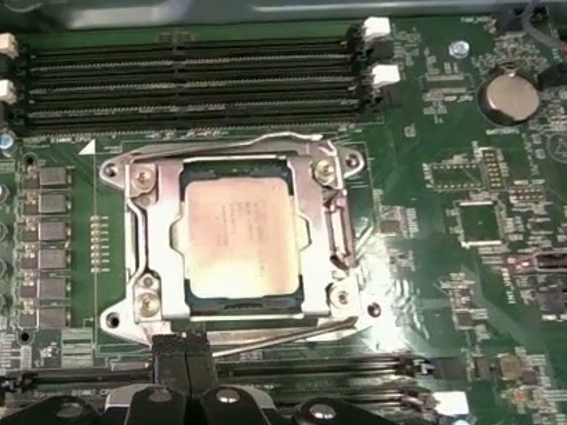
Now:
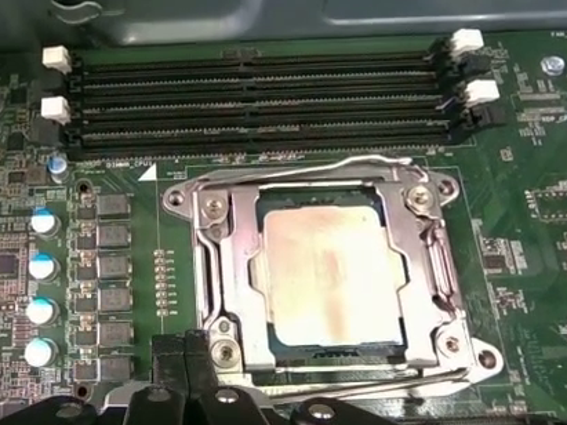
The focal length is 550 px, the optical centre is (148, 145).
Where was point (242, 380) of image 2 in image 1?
[162, 327]
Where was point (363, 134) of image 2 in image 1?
[282, 112]
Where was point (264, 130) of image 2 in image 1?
[193, 108]
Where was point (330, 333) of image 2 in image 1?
[239, 287]
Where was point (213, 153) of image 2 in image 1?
[146, 130]
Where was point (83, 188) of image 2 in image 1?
[29, 161]
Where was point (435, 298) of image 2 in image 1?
[332, 258]
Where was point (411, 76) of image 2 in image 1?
[328, 59]
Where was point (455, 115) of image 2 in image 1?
[363, 95]
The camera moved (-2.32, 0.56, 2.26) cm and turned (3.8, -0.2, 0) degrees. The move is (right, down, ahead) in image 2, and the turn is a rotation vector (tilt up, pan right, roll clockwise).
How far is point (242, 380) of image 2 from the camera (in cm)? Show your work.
Same point in image 1: (162, 327)
Lens distortion: small
Without the rotation = (162, 327) rotated by (-3.8, 0.2, 0) degrees = (164, 368)
Shift in x = 164 - 242 = -78 px
Pixels from centre = 164 - 148 = 16 px
Depth = (focal length · move right - pixels from centre · move ahead) / shift = (550 · (-2.32) - 16 · 2.26) / (-78) = (-1276 - 36.16) / (-78) = -1312.16 / (-78) = 16.8 cm
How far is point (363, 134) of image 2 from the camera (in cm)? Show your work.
Same point in image 1: (282, 112)
Lens distortion: small
Without the rotation = (282, 112) rotated by (-3.8, 0.2, 0) degrees = (284, 149)
Shift in x = 284 - 363 = -79 px
Pixels from centre = 284 - 148 = 136 px
Depth = (focal length · move right - pixels from centre · move ahead) / shift = (550 · (-2.32) - 136 · 2.26) / (-79) = (-1276 - 307.36) / (-79) = -1583.36 / (-79) = 20.0 cm
